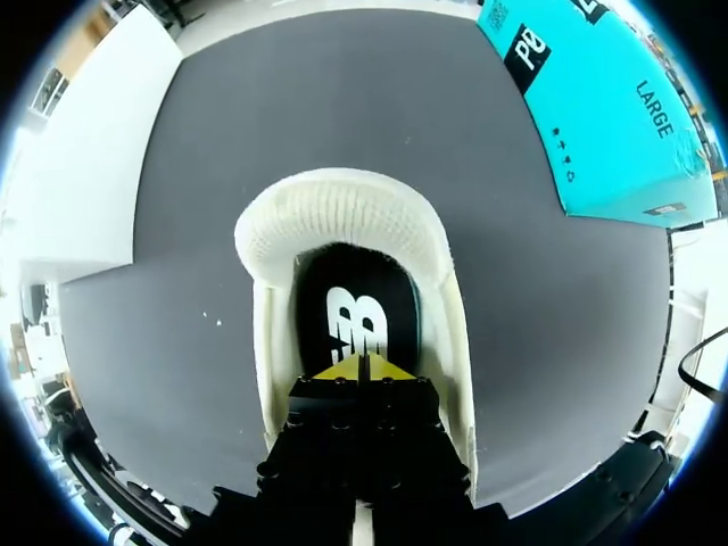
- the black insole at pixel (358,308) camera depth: 113 mm
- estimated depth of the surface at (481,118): 158 mm
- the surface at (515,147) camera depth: 157 mm
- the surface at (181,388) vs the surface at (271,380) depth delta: 78 mm
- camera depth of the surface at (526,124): 158 mm
